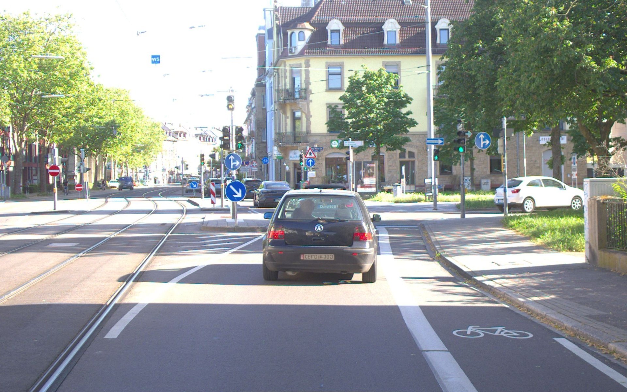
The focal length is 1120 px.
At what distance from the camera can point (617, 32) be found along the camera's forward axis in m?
25.5

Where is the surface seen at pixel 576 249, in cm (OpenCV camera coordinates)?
(515, 112, 2174)

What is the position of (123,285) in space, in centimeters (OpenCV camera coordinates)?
(-268, 132, 1603)

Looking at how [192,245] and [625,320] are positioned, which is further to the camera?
[192,245]

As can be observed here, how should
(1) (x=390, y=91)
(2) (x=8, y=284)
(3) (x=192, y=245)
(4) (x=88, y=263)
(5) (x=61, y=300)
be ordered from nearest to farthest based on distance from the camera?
1. (5) (x=61, y=300)
2. (2) (x=8, y=284)
3. (4) (x=88, y=263)
4. (3) (x=192, y=245)
5. (1) (x=390, y=91)

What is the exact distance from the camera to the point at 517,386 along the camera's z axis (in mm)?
8493

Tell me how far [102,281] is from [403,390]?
912 centimetres

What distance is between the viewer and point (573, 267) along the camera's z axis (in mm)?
18081

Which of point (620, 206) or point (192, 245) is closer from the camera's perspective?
point (620, 206)

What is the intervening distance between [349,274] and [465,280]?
2.75 m

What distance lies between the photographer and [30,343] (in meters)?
10.4

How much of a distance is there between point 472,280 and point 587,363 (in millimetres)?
8264

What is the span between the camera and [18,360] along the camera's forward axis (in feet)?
30.9

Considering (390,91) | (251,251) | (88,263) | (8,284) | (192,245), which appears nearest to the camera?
(8,284)

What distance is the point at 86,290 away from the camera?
15250mm

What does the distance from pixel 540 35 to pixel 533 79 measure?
1.28 m

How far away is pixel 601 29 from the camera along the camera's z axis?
2559cm

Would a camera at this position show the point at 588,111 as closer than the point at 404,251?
No

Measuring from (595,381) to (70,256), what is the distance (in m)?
15.1

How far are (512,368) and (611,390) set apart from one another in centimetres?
107

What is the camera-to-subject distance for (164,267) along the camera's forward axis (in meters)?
19.3

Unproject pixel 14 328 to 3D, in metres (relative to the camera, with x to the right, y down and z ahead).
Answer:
(-3.03, 1.38, 11.45)

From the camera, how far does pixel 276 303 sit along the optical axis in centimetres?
1388
